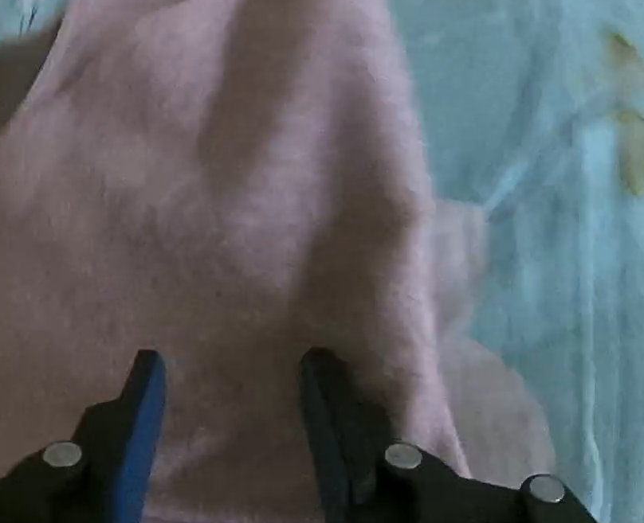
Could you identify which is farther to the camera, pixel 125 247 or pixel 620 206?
pixel 125 247

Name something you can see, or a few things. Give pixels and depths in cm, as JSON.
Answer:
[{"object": "sweater", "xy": [157, 193], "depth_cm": 15.1}]

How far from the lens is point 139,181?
0.156 metres

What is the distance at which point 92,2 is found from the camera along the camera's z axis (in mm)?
205

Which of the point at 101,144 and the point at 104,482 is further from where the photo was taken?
the point at 101,144

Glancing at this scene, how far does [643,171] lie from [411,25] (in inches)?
3.58

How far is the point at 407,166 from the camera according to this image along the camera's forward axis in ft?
0.420

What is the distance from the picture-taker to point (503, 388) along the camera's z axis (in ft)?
0.361

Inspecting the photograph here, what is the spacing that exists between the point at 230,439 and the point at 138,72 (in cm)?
13.6

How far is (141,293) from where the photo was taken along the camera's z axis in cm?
14.4

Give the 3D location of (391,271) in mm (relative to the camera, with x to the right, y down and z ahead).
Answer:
(17, 3, 118)

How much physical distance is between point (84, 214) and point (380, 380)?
11.8 cm

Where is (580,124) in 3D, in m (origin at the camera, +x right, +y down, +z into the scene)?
(0.077, -0.038, 0.124)

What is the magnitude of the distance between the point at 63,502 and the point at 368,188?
0.333ft

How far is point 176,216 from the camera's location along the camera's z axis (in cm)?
14.4

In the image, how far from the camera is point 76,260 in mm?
156

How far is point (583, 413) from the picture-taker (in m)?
0.100

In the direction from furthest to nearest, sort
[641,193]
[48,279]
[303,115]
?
[48,279] > [303,115] > [641,193]
